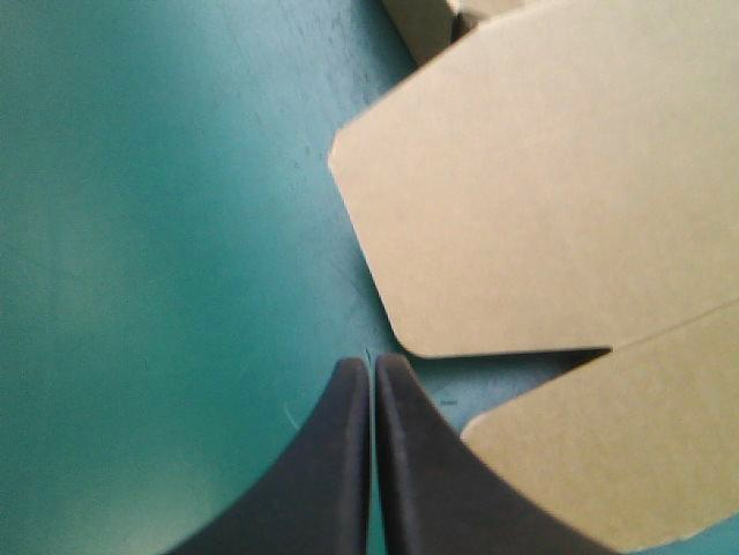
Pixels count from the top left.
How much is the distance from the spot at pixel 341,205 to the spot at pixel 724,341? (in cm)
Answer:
about 21.2 cm
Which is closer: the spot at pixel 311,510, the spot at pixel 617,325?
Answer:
the spot at pixel 311,510
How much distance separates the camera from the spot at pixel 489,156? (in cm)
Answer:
about 26.9 cm
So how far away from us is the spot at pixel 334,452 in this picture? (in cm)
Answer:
about 8.1 cm
